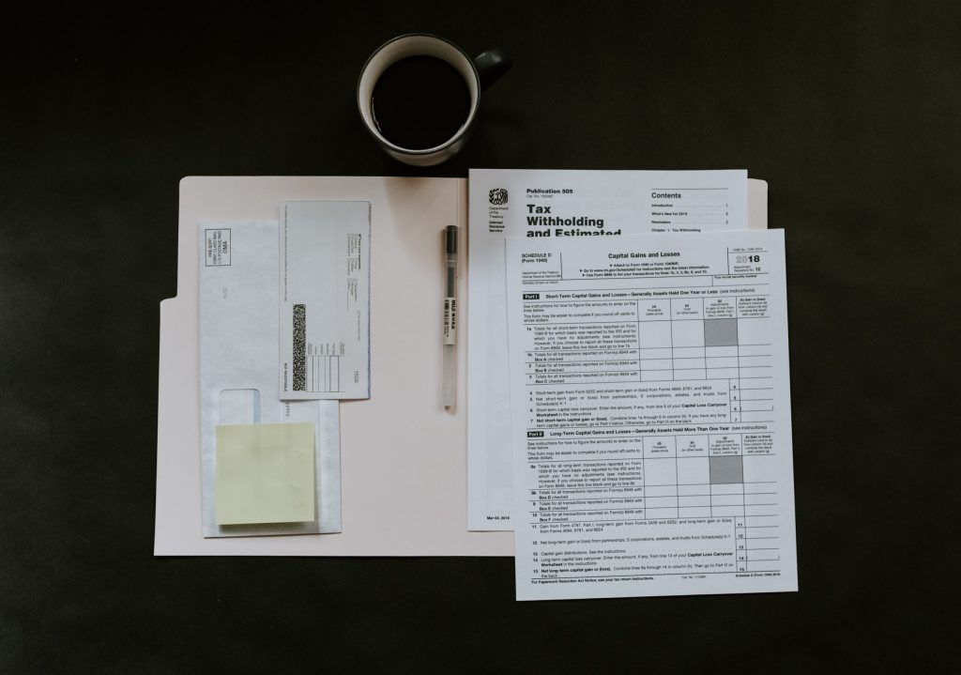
Estimate how far pixel (661,93) lies from the white envelope @ (251,366) in the physical scene.
15.3 inches

Could you estimate how far the white ceramic mug @ (448,53) is from the camera?
23.3 inches

Estimate how far the white ceramic mug @ (448,53) lies from pixel (770,82) in the physical scene.
10.2 inches

Depth reading at the coffee mug @ (425,96)?
23.5 inches

